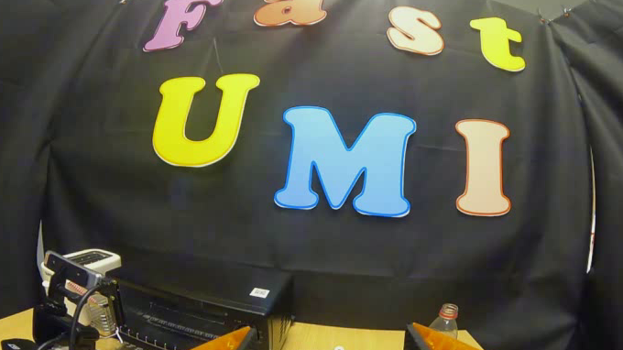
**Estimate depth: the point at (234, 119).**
It's roughly 800 mm from the lens.

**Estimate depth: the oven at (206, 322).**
It's roughly 411 mm from the lens.

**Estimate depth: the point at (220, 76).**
It's roughly 856 mm from the lens.

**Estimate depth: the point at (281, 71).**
It's roughly 837 mm from the lens.

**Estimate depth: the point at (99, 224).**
It's roughly 779 mm from the lens.

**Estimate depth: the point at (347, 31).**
It's roughly 865 mm from the lens.

